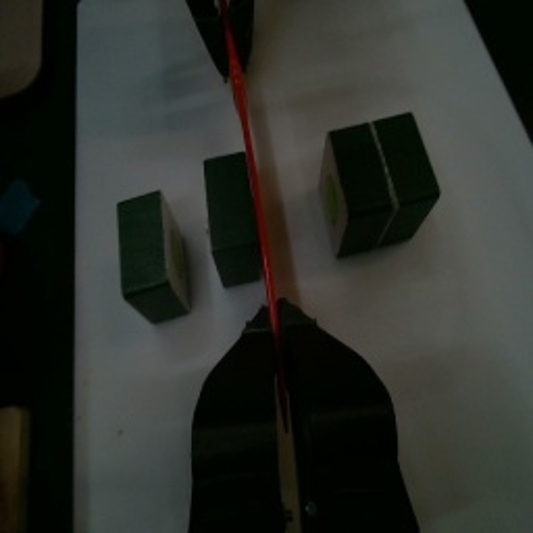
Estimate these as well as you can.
open gripper how much for the single block seen at <230, 219>? I need it in m.
0.020m

Straight-line distance, the single block seen at <230, 219> to the double block seen at <377, 184>? I need it in m.
0.067m

